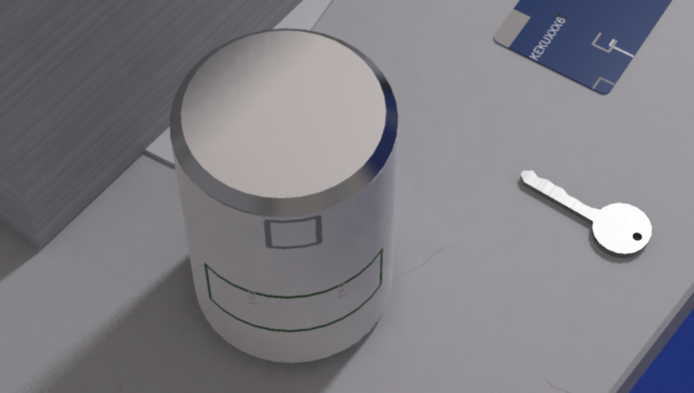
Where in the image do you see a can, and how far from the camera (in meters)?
[288,191], 0.519 meters

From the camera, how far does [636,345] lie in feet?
2.012

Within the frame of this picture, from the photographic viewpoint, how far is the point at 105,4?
22.65 inches

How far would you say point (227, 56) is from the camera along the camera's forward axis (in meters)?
0.547

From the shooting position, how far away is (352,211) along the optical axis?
53.1cm

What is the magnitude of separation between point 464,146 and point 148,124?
12.5 centimetres

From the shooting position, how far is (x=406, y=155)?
659 millimetres

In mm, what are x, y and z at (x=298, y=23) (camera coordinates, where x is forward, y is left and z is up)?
(692, 20, 72)

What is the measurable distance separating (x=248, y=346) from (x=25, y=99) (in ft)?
0.391

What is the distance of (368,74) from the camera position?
0.543m

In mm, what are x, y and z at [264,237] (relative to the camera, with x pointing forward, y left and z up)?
(531, 26, -13)

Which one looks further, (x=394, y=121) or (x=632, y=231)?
(x=632, y=231)

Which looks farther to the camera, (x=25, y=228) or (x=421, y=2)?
(x=421, y=2)

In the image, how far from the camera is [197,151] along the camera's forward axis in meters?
0.527

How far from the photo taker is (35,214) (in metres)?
0.617

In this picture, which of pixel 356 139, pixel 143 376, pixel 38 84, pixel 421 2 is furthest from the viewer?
pixel 421 2

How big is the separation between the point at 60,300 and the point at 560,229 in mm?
192

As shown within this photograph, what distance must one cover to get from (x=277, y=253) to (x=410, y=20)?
188 mm
